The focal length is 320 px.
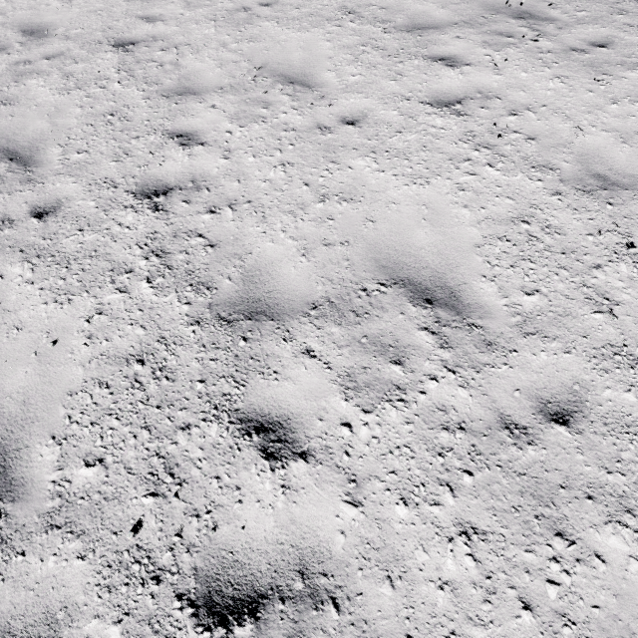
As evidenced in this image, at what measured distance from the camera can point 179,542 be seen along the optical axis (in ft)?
7.46

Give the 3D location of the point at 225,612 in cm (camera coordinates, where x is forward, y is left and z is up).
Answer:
(209, 61, -192)

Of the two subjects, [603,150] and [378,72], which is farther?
[378,72]

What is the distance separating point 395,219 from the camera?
3541 millimetres

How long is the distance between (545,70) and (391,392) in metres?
5.35

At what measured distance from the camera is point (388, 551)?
2.19m

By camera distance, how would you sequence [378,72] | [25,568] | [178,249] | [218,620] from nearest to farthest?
[218,620] < [25,568] < [178,249] < [378,72]

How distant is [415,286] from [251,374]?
1773 mm

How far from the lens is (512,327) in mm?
2908

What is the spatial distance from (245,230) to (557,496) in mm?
3647

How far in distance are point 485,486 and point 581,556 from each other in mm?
670

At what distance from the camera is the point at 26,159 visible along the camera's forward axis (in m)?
4.41

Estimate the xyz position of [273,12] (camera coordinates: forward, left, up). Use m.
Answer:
(6.06, 0.86, 5.82)

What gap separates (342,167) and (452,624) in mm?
4319

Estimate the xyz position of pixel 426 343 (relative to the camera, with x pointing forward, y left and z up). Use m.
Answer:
(2.87, -0.96, -0.22)

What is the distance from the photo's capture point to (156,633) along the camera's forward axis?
6.73ft

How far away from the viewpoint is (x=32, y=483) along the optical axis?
2.50 meters

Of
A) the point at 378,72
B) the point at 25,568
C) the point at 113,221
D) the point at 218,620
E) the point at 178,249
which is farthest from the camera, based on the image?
the point at 378,72

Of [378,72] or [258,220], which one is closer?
[258,220]

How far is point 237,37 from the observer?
5.67 metres

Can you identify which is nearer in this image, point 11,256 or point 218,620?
point 218,620

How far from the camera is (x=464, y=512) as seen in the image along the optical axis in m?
2.27

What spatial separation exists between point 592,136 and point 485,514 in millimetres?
4569
